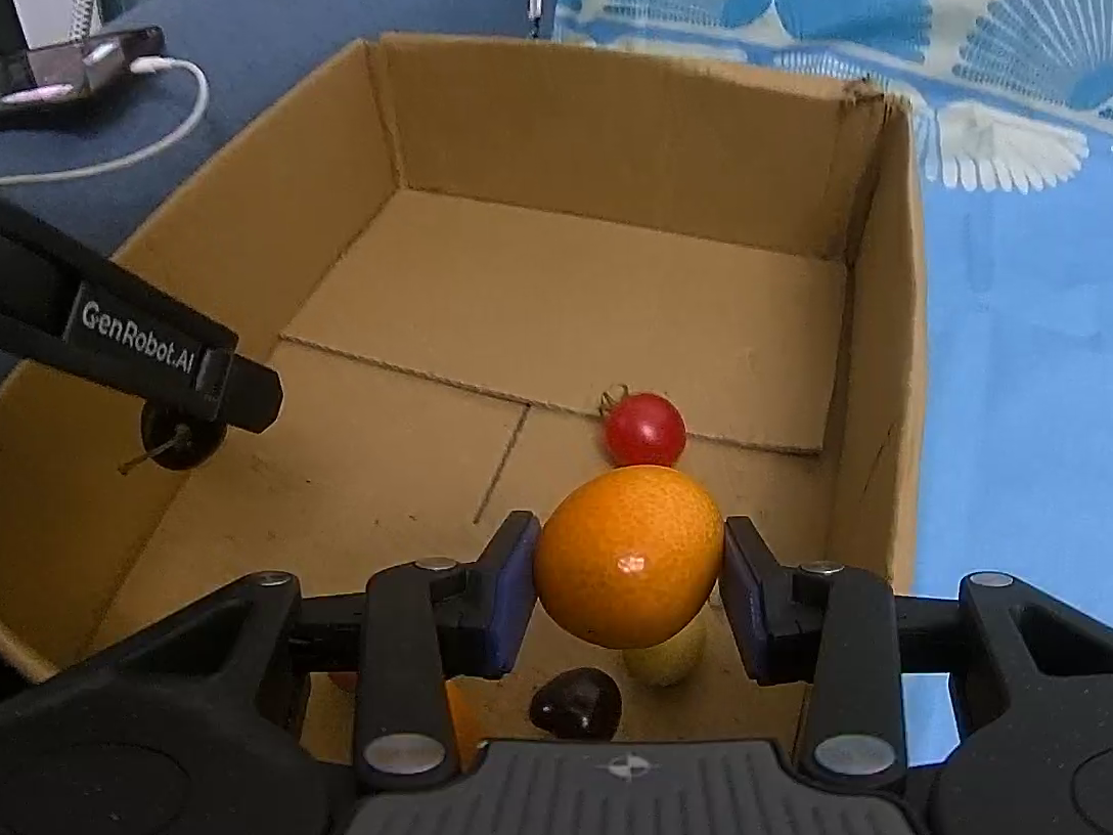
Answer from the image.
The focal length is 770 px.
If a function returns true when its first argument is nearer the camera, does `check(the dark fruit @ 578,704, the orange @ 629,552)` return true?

no

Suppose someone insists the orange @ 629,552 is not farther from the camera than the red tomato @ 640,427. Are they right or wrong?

right

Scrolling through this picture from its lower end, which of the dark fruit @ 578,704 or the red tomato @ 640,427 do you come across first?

the dark fruit

